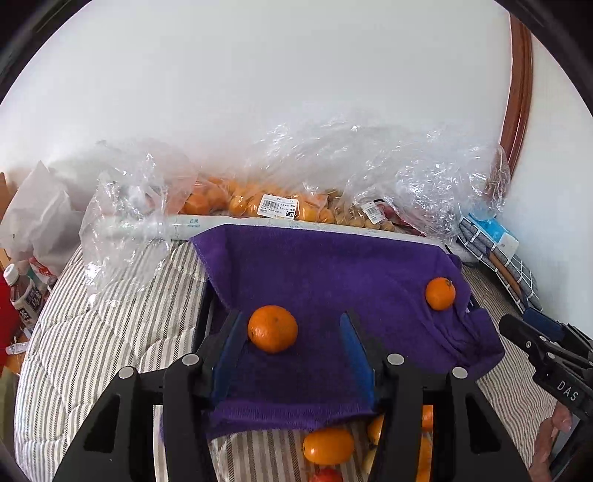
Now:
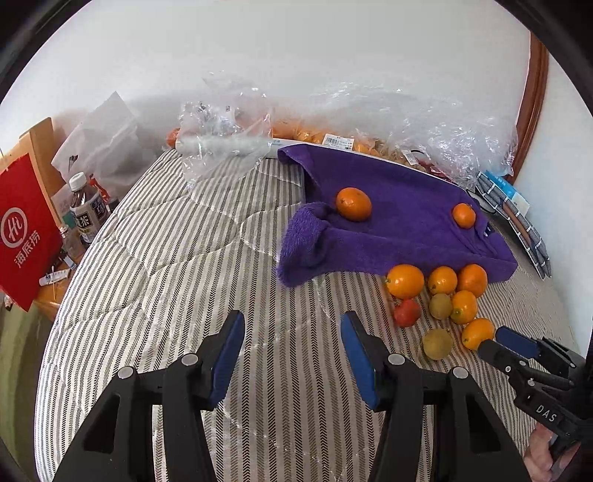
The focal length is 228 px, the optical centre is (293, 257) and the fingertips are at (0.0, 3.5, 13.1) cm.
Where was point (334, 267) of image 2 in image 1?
[235, 430]
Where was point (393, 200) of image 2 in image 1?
[341, 293]
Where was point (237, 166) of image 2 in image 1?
[149, 260]
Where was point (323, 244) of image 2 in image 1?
[208, 425]
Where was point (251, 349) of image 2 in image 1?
out of view
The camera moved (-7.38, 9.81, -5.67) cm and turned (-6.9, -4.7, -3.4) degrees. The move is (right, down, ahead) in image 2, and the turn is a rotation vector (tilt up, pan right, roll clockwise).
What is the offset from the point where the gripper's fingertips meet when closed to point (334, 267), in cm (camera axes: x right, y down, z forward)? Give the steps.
Same point in image 1: (235, 430)
Lens distortion: too large to triangulate
Depth ≈ 20.0 cm
Right of the camera = (x − centre x) × depth / focal length = (334 − 293) × 20.0 / 228 = 3.6 cm
Down from the camera = (y − centre y) × depth / focal length = (267 − 257) × 20.0 / 228 = 0.9 cm
From the fingertips = (right, down, depth) − fingertips = (3.6, 0.9, 20.0) − (0.0, 3.5, 13.1) = (3.6, -2.6, 6.9) cm
Would closing now pinch that exact spot? no
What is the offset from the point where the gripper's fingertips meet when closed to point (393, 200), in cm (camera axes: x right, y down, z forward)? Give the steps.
Same point in image 1: (341, 293)
Lens distortion: too large to triangulate
Depth ≈ 30.5 cm
Right of the camera ≈ 14.7 cm
Down from the camera ≈ -8.4 cm
From the fingertips = (right, down, depth) − fingertips = (14.7, -8.4, 30.5) − (0.0, 3.5, 13.1) = (14.7, -11.9, 17.4) cm
Would closing now pinch that exact spot? no
